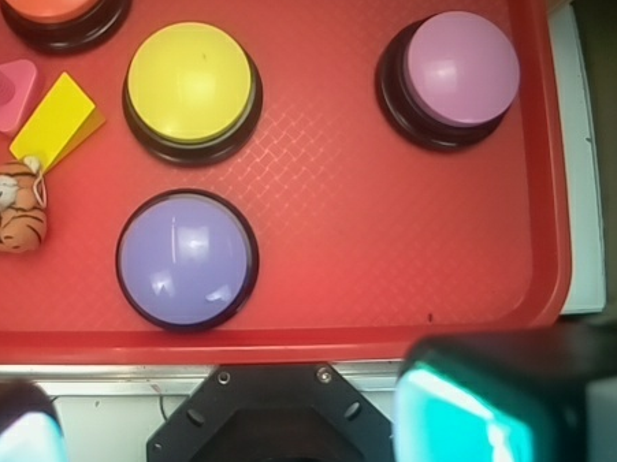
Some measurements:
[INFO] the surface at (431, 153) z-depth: 30.2 cm
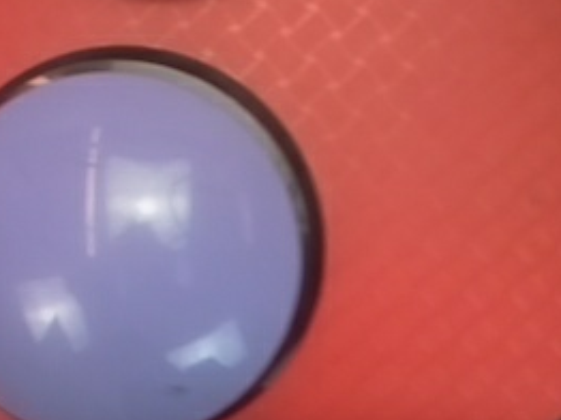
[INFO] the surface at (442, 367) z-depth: 16.8 cm
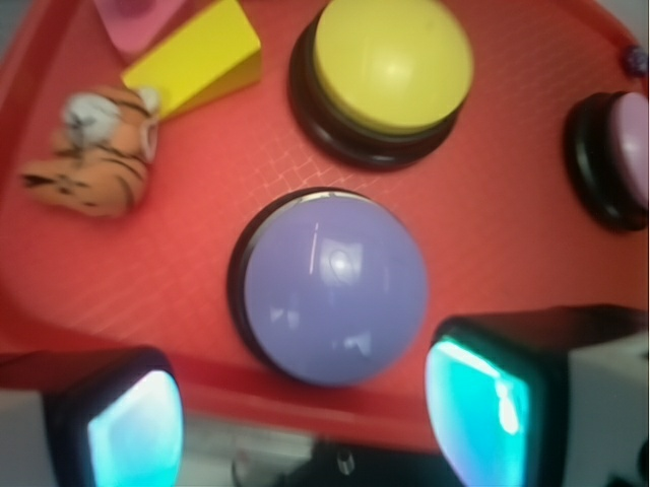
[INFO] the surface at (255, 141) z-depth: 15.5 cm
